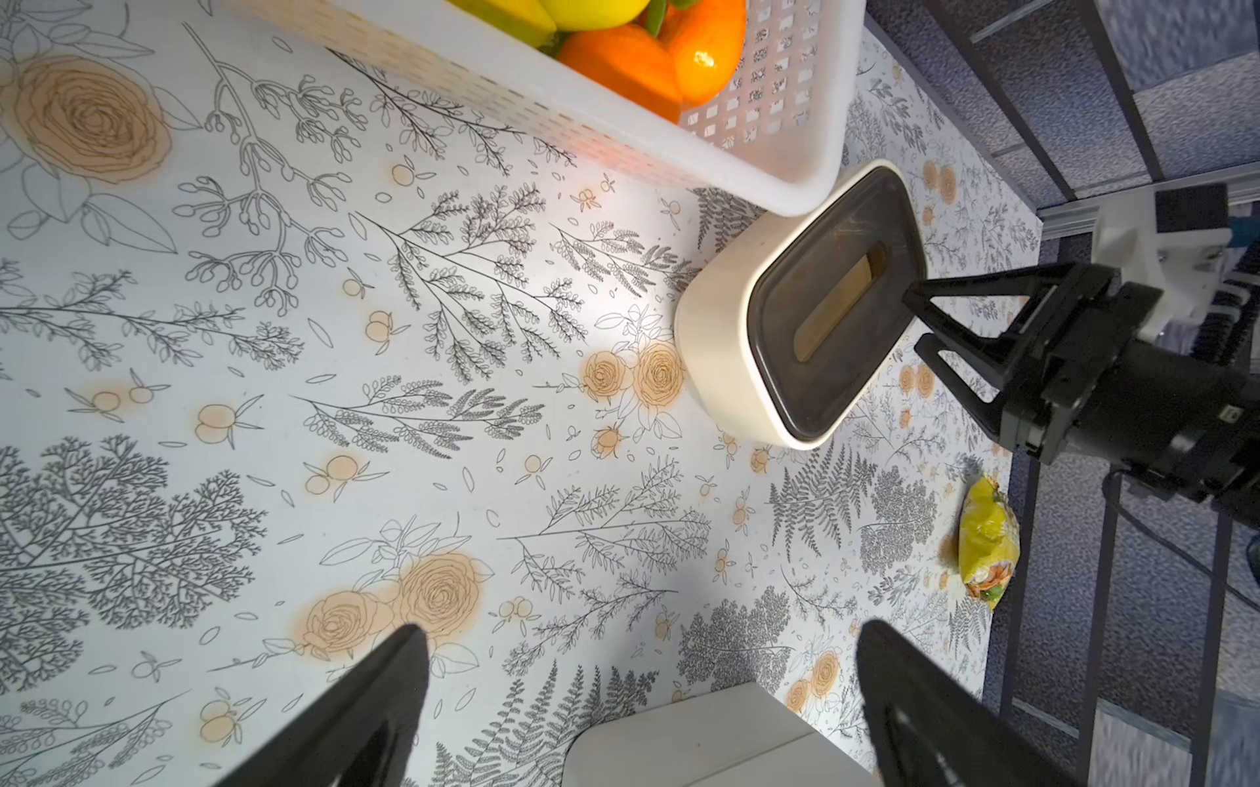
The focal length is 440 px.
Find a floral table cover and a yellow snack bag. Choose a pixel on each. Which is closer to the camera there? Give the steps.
Floral table cover: pixel (356, 416), depth ≈ 20.2 cm
Yellow snack bag: pixel (986, 528), depth ≈ 51.8 cm
Comparison: 20.2 < 51.8
Answer: floral table cover
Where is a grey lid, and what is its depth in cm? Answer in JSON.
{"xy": [855, 255], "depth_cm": 29.4}
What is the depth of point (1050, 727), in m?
0.610
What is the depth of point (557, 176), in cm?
24.8
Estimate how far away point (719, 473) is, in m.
0.327
